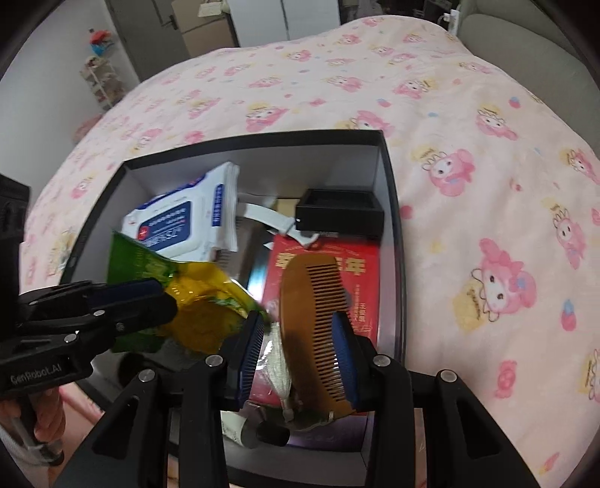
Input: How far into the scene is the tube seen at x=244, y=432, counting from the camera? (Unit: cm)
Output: roughly 10.2 centimetres
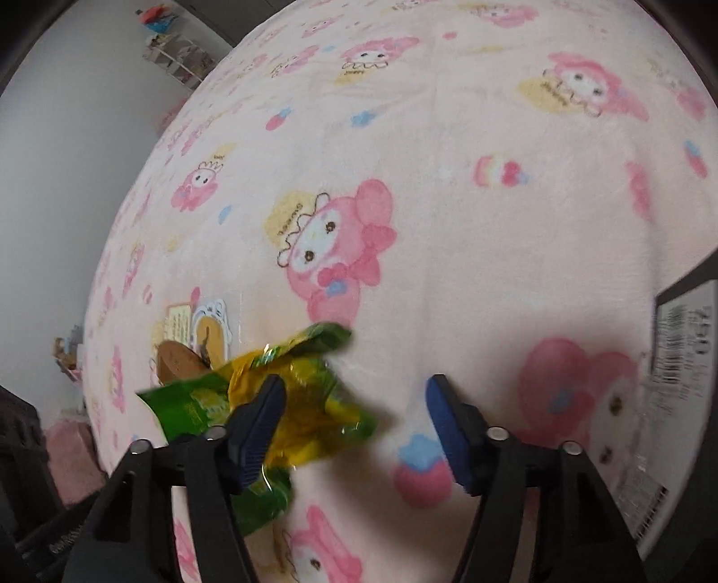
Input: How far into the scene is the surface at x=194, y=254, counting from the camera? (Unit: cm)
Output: roughly 21.5 centimetres
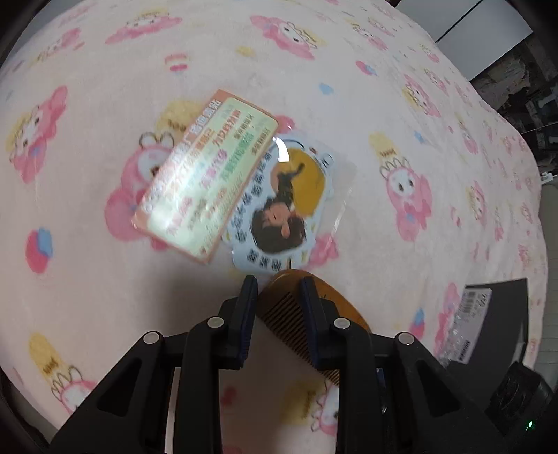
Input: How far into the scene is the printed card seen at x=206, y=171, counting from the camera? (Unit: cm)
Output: roughly 11.9 centimetres
